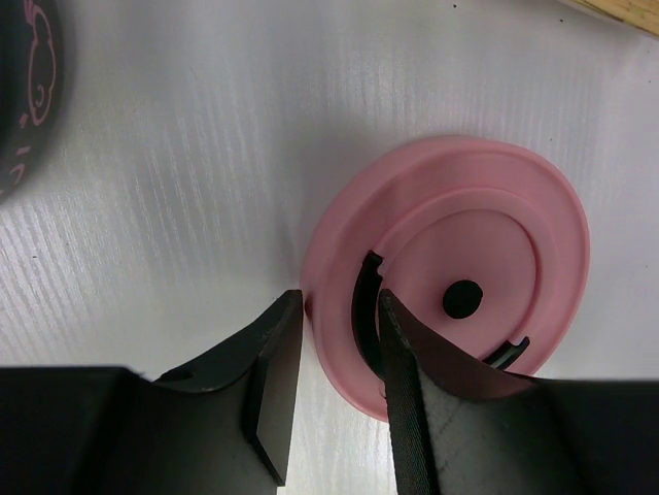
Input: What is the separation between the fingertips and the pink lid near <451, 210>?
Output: 52 mm
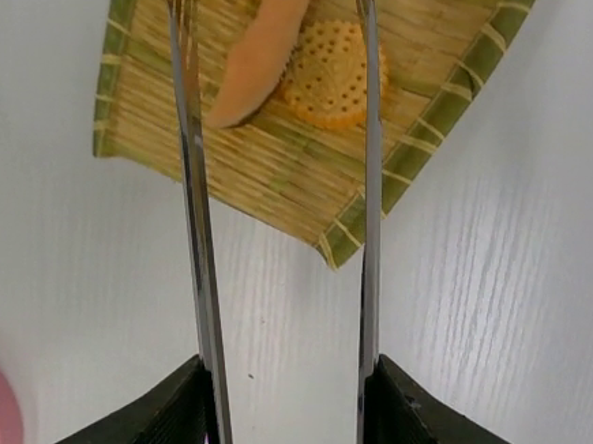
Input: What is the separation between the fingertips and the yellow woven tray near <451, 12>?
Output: 175 mm
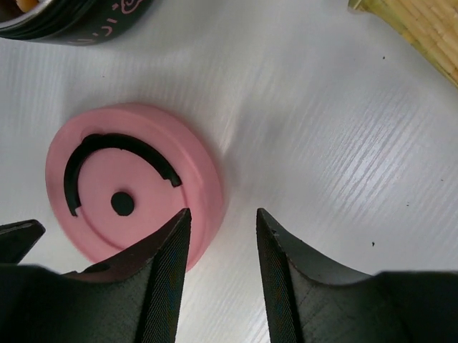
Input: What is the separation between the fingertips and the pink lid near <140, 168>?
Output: 59 mm
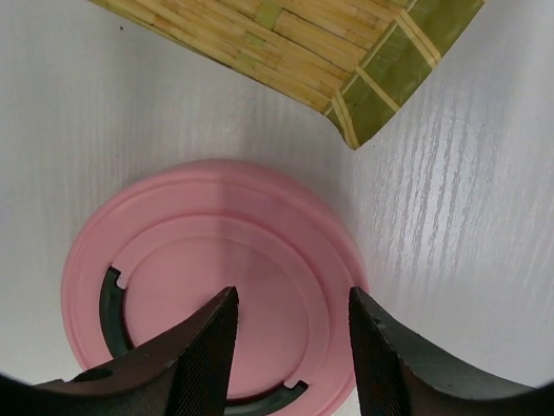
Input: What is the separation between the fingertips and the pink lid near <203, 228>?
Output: 39 mm
